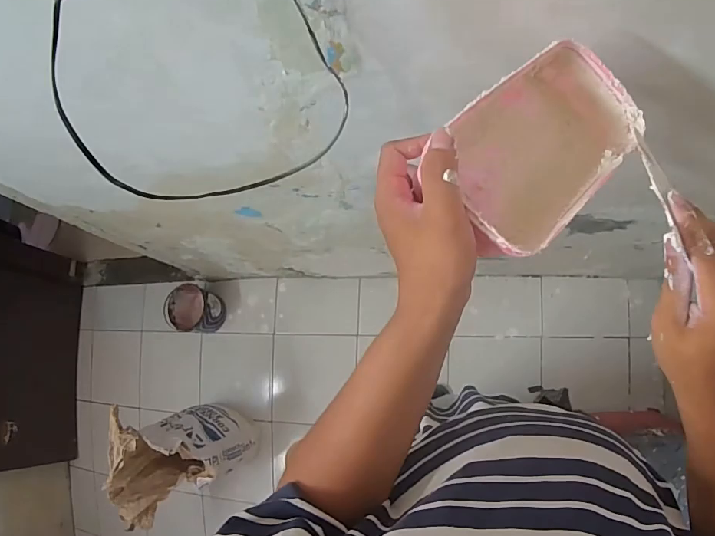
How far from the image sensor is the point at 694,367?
0.258 meters

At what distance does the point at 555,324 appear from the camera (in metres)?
1.381

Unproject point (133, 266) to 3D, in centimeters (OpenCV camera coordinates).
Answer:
(-94.0, -3.2, 181.3)

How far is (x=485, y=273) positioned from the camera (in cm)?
145.0

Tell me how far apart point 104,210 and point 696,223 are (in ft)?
3.527

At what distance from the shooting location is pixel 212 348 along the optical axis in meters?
1.638

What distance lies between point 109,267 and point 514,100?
193.2 cm

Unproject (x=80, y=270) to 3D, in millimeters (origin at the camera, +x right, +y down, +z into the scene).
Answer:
(-1264, -32, 1870)

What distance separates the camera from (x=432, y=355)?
1.108ft

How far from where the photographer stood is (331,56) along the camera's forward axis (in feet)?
1.535

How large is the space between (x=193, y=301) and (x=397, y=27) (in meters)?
1.346

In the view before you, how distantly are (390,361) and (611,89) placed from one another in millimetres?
288

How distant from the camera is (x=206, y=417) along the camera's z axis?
1.348m

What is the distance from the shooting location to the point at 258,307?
1639 millimetres

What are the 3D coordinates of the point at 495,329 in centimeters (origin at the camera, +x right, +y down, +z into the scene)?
(43.8, 19.3, 145.4)

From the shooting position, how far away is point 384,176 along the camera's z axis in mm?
347
